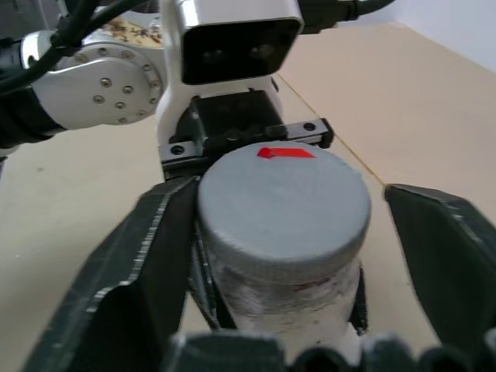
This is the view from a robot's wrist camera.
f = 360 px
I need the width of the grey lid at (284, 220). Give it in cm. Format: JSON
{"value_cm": 4.5}
